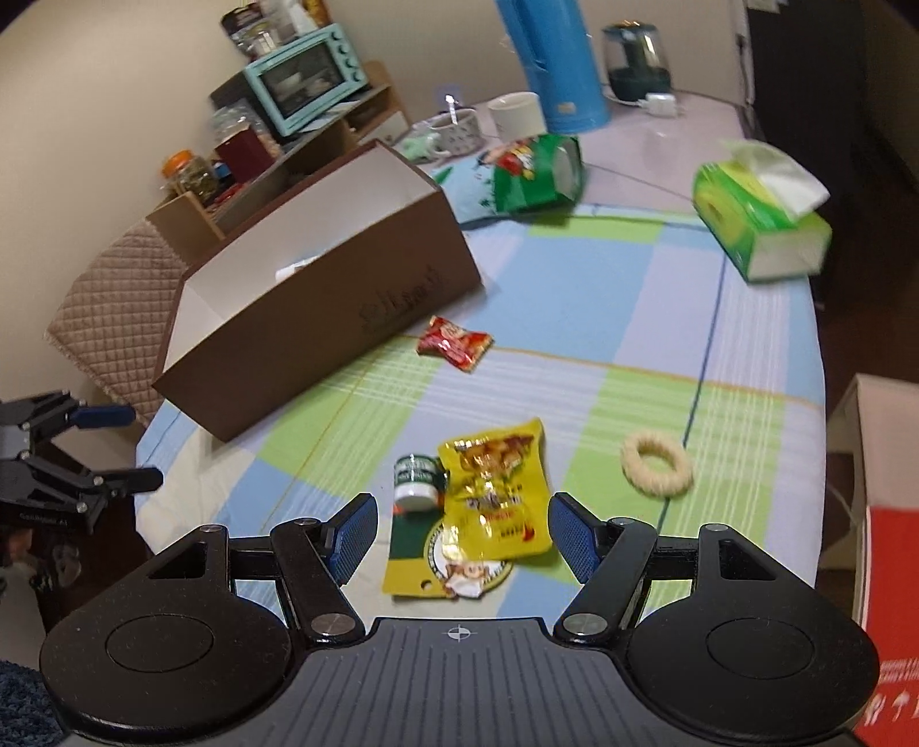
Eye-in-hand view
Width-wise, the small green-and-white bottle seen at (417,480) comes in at 3.7 cm.
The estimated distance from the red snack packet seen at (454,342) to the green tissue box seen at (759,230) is 29.3 cm.
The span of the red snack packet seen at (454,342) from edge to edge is 3.4 cm.
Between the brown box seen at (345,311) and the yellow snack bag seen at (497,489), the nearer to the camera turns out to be the yellow snack bag.
